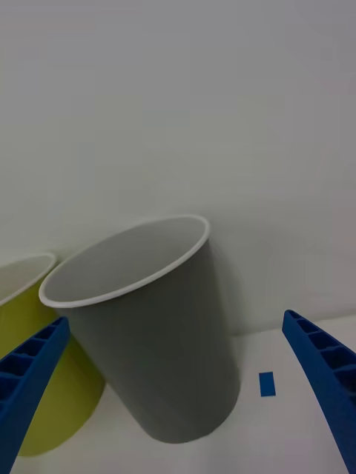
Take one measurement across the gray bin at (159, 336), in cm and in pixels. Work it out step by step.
Physical span ≈ 26.6 cm
Edge pixels: (118, 233), (160, 441)
Apparent span = √((160 - 118)² + (441 - 233)²) = 212 px
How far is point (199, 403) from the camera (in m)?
0.34
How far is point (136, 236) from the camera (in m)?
0.41
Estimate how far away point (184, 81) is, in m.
0.35
